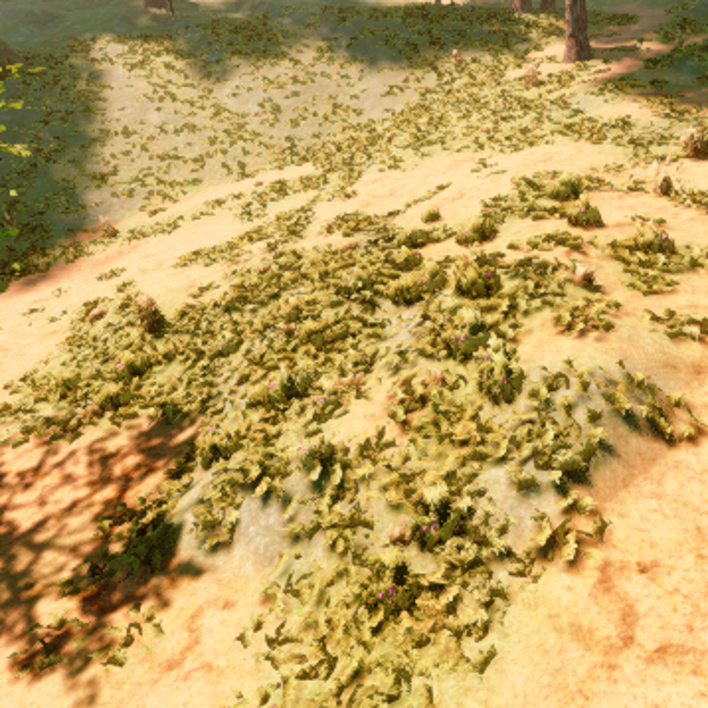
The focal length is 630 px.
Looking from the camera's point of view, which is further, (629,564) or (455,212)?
(455,212)

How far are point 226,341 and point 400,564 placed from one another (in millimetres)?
6926

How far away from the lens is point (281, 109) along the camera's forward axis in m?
26.6

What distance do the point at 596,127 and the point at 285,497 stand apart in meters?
14.0

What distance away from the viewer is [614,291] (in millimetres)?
9514

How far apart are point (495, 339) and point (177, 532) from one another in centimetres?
483

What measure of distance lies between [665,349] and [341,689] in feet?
18.1

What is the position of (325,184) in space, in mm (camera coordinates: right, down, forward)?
(-928, -5612, 20233)

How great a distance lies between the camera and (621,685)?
517 cm

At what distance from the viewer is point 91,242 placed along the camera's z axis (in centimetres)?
2108

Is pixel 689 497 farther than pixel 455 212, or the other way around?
pixel 455 212

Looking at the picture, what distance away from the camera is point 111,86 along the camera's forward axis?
28.8 m

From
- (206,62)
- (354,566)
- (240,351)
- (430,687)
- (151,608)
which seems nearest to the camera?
(430,687)

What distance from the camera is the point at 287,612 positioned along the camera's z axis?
7047 millimetres

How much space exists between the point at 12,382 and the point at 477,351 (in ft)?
33.4

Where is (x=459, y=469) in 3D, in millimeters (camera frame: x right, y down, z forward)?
(1228, 1276, 7465)

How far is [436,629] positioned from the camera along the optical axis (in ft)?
20.2

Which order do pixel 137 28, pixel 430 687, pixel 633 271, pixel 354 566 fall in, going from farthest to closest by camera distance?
1. pixel 137 28
2. pixel 633 271
3. pixel 354 566
4. pixel 430 687

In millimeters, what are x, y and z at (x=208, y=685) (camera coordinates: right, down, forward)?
(-1358, 3073, 6588)

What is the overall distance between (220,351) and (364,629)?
724 cm

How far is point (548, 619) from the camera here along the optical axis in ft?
19.1

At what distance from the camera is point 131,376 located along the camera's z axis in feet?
41.0

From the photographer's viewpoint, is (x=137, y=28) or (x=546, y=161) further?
(x=137, y=28)
